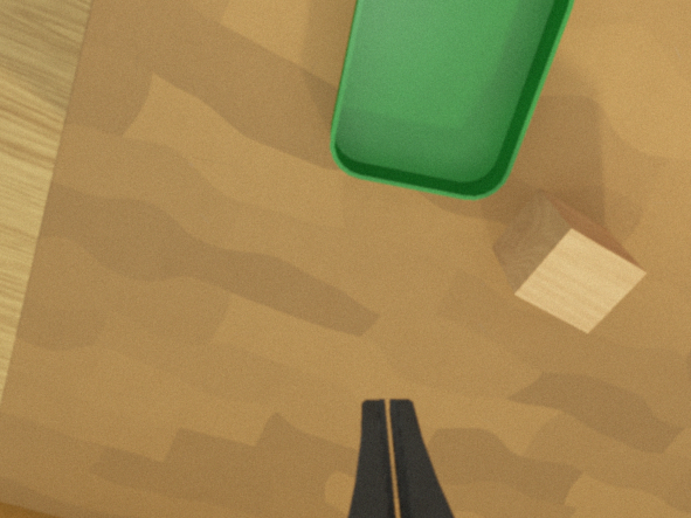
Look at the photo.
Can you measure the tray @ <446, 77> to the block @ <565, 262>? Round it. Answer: 5 in
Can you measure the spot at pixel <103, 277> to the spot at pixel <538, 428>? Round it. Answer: 16 in
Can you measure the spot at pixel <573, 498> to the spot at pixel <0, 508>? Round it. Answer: 22 in
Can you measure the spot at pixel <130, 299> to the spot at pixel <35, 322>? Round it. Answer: 3 in
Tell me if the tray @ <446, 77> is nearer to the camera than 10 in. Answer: no
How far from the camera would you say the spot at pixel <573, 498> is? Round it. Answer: 22 in
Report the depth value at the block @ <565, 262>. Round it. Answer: 14 in
